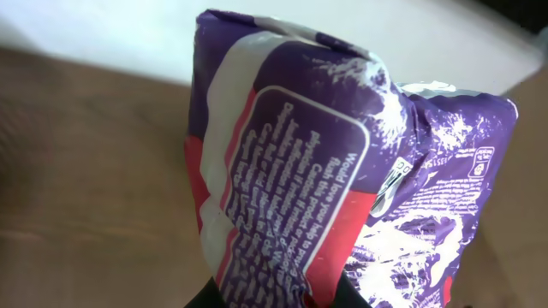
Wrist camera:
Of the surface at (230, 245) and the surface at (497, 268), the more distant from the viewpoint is the surface at (497, 268).
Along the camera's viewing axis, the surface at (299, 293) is 0.060 m out.
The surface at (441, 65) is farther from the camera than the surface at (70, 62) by 0.167 m.
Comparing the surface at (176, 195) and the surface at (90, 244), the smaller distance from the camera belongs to the surface at (90, 244).
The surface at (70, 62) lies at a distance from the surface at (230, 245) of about 0.662 m.
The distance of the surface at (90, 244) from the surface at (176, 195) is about 0.149 m.
